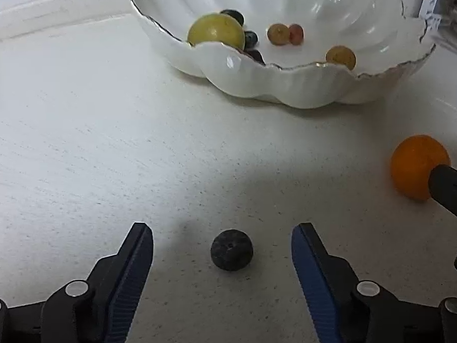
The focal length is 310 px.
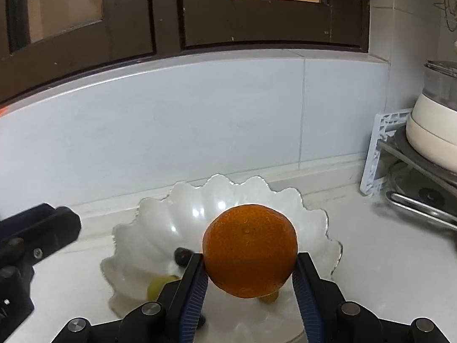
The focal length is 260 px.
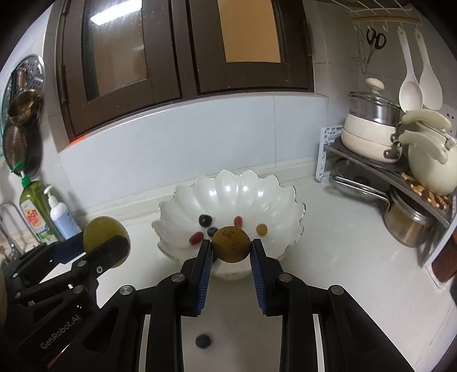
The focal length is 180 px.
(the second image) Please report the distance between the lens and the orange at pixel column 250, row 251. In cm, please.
10.5
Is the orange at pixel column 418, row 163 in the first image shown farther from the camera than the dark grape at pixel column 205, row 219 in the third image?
no
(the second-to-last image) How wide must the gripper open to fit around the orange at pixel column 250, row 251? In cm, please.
4.3
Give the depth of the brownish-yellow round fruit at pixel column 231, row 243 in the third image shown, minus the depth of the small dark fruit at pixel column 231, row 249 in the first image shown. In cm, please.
-3.8
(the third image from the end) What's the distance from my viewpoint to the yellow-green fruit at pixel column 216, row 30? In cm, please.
23.3
